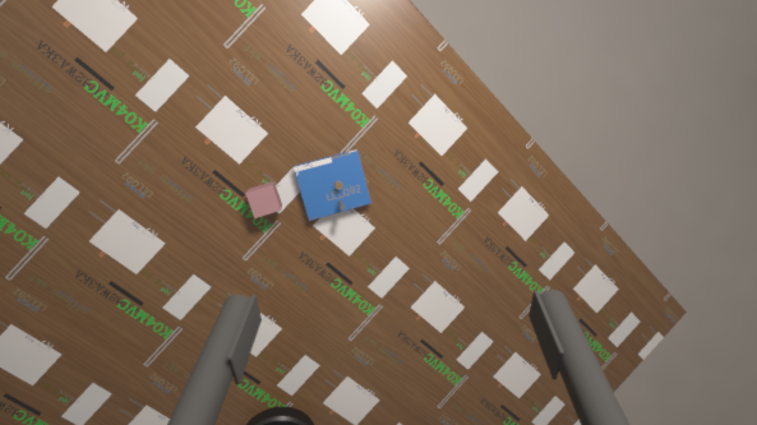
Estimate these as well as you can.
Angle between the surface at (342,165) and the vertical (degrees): 90
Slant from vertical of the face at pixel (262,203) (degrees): 90
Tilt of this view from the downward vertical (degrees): 16
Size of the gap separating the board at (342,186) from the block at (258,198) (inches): 0.9
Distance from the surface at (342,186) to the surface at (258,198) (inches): 3.5
